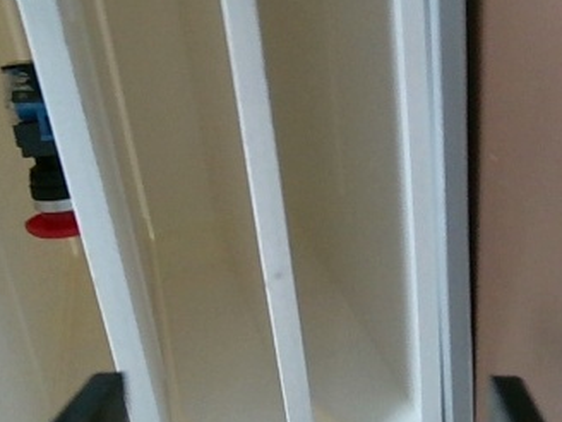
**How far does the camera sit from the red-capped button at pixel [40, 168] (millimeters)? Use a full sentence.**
The camera sees the red-capped button at pixel [40, 168] at a depth of 296 millimeters.

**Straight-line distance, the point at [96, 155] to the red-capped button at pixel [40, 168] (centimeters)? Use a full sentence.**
Going straight from the point at [96, 155] to the red-capped button at pixel [40, 168] covers 5.7 centimeters.

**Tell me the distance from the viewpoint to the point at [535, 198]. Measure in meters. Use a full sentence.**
Along the camera's viewing axis, the point at [535, 198] is 0.243 meters out.

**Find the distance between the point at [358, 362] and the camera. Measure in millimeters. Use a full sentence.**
The camera is separated from the point at [358, 362] by 403 millimeters.

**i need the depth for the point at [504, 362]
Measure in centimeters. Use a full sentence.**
The distance from the camera to the point at [504, 362] is 29.5 centimeters.

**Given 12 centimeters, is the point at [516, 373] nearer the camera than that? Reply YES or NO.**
NO.

